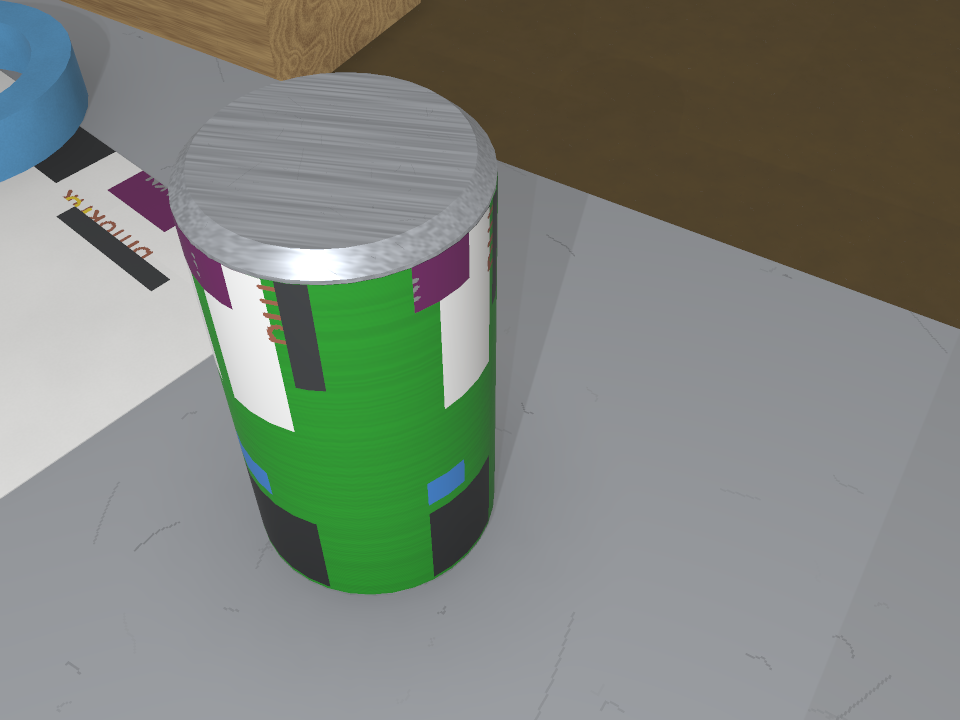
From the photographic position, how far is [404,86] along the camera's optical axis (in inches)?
8.55

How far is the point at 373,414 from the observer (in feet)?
0.694

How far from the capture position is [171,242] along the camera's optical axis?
1.204ft

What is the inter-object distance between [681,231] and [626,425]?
0.312ft

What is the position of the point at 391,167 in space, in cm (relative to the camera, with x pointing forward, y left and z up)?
(19.8, 1.7, 3.8)

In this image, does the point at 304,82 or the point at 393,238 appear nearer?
the point at 393,238

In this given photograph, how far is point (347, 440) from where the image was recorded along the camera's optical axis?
21.7 cm

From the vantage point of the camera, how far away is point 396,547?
0.251 metres

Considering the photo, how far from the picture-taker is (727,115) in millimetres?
1660

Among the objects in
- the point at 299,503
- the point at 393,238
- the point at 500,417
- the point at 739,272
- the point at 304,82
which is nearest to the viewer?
the point at 393,238

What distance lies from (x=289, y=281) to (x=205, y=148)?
4.0 centimetres

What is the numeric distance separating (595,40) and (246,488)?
1.663 metres

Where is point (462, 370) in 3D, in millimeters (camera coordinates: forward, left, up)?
(218, 4, -2)

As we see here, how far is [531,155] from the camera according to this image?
5.213ft

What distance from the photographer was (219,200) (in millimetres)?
191

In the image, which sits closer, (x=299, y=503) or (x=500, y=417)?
(x=299, y=503)

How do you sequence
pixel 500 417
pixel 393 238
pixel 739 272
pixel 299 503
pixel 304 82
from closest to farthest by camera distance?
pixel 393 238, pixel 304 82, pixel 299 503, pixel 500 417, pixel 739 272

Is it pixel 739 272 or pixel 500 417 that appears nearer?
pixel 500 417

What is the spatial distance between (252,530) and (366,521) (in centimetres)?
5.9

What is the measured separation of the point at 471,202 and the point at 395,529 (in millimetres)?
90

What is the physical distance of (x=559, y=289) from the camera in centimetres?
35.0

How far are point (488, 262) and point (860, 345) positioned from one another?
6.91 inches

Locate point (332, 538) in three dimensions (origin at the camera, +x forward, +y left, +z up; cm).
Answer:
(24.7, 3.6, -4.4)
